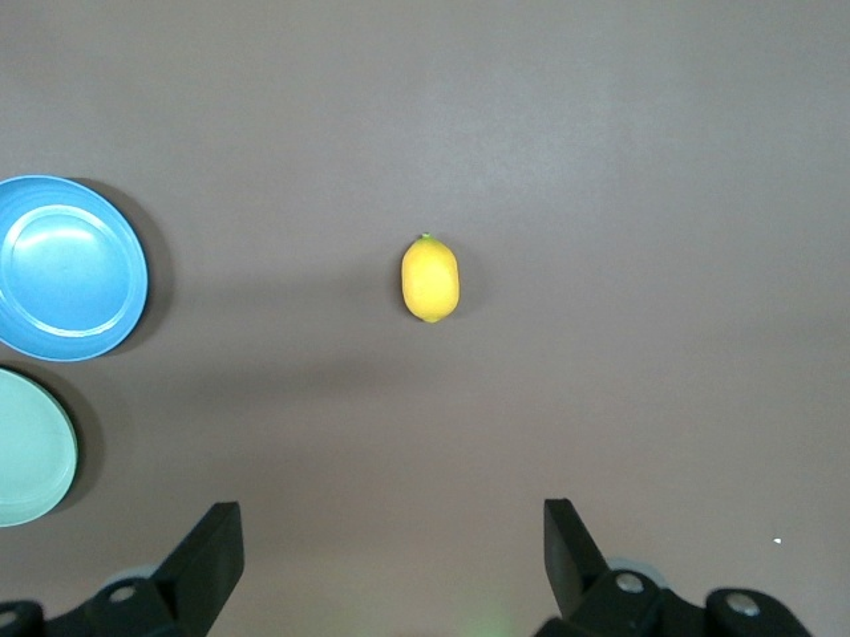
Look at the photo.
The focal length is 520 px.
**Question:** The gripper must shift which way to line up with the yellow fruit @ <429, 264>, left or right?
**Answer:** right

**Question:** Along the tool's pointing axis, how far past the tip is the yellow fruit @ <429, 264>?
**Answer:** ~14.4 in

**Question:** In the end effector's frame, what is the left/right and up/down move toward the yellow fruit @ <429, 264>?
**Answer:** 0.6 in to the right / 2.9 in up

